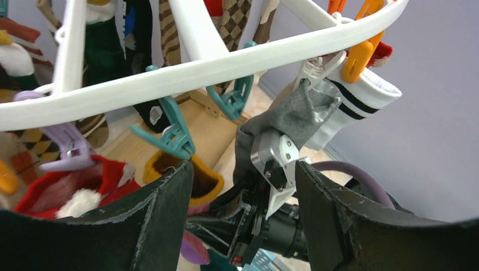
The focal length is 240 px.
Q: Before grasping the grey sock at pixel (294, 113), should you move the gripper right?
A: yes
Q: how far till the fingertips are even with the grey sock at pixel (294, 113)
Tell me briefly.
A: 2.6 inches in the pointing direction.
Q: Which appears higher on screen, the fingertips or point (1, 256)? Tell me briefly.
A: In the image, the fingertips appear higher than point (1, 256).
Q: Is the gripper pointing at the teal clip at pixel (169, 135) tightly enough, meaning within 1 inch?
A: no
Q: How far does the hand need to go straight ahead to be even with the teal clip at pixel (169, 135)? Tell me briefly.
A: Approximately 1.2 inches.
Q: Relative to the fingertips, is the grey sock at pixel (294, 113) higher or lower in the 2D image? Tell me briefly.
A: In the 2D image, the grey sock at pixel (294, 113) appears higher than the fingertips.
